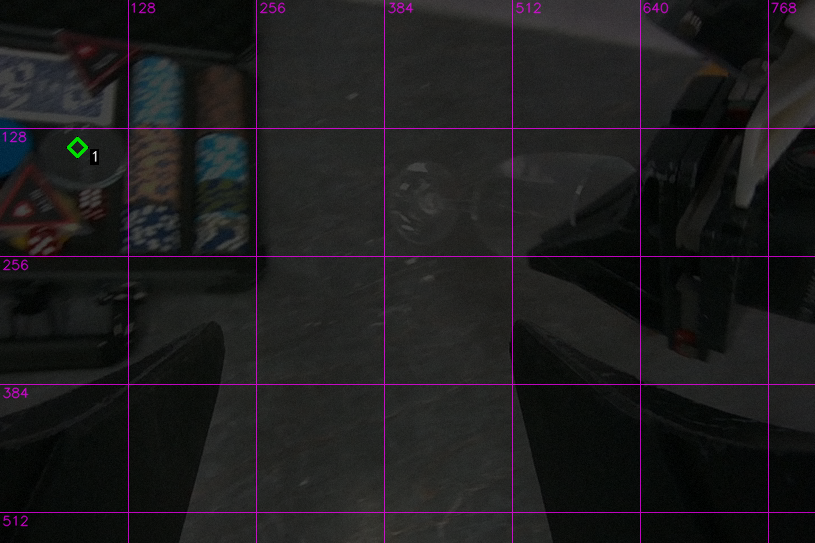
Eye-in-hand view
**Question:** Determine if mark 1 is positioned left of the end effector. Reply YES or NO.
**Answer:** YES.

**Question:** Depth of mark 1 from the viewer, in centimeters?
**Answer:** 37.1

